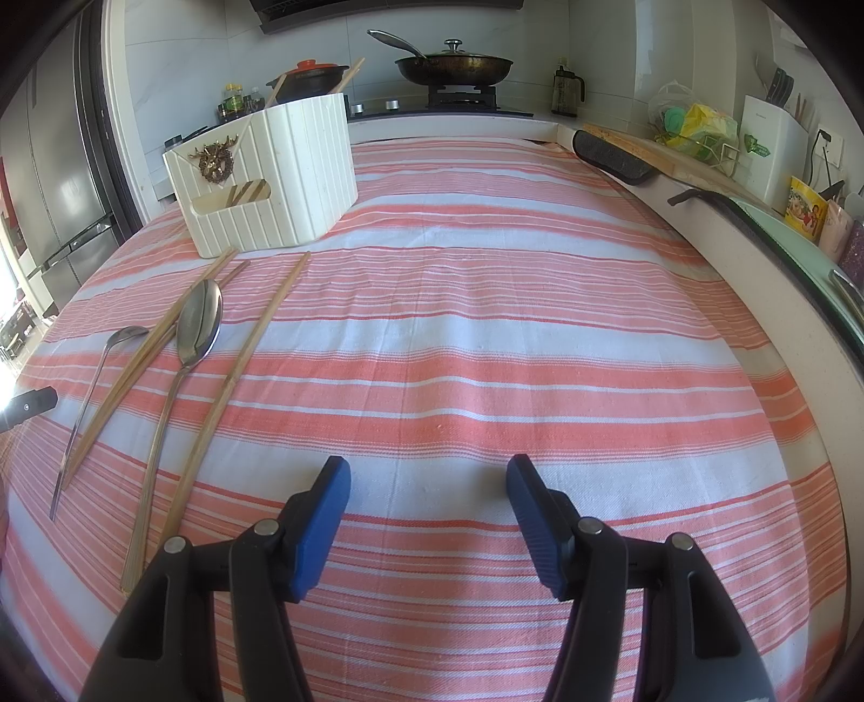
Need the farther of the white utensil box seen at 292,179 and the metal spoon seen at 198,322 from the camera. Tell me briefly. The white utensil box.
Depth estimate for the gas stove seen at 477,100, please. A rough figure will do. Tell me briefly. Around 65 centimetres.
